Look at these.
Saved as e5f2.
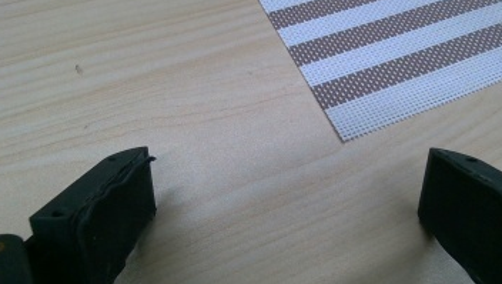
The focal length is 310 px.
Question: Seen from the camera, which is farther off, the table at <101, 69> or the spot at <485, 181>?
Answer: table at <101, 69>

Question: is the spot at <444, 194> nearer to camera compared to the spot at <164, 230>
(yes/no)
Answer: Yes.

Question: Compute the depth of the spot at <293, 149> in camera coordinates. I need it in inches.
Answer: 4.3

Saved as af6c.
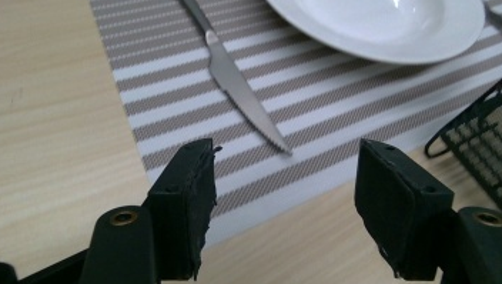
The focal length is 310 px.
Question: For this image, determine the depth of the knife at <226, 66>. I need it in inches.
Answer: 9.7

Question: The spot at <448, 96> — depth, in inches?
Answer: 10.2

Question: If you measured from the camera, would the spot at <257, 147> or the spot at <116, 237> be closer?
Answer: spot at <116, 237>

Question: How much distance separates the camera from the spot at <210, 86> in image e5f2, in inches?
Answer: 4.8

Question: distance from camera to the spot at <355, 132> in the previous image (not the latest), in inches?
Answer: 4.4

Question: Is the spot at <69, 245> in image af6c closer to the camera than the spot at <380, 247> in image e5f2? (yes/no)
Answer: No.

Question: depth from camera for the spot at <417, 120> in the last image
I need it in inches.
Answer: 9.5

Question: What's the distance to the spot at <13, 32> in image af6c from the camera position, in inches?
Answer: 9.7

